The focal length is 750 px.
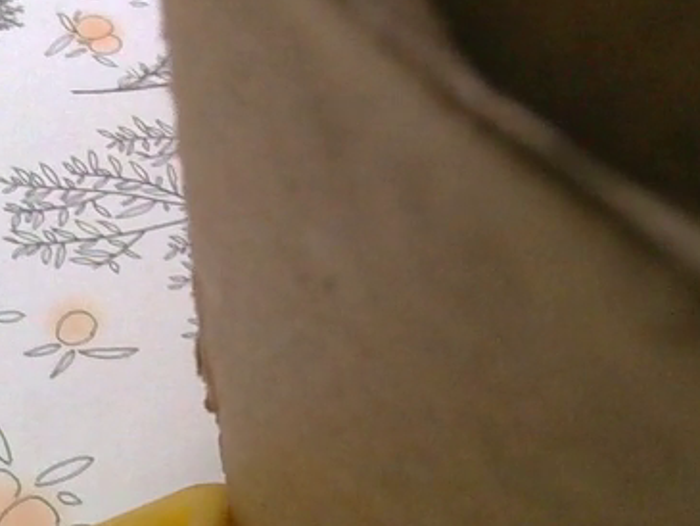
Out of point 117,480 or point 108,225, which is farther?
point 108,225

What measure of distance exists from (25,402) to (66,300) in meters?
0.02

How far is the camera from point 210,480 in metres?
0.15

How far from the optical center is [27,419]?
146mm

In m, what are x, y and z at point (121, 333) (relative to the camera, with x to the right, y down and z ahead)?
(-0.050, 0.015, 0.160)

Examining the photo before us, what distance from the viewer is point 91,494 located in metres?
0.14

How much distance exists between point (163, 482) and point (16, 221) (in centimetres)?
7.1

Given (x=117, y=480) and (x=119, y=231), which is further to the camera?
(x=119, y=231)

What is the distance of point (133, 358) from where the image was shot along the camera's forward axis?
6.20 inches

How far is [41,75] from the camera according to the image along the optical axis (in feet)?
0.64

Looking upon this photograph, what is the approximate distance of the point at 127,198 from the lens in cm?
17.8

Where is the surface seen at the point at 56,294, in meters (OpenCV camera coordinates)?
(-0.065, 0.007, 0.162)

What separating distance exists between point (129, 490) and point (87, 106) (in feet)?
0.33

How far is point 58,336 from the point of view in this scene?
0.16 meters

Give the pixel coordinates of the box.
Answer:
[488,419]

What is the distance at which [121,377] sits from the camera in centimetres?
15.5
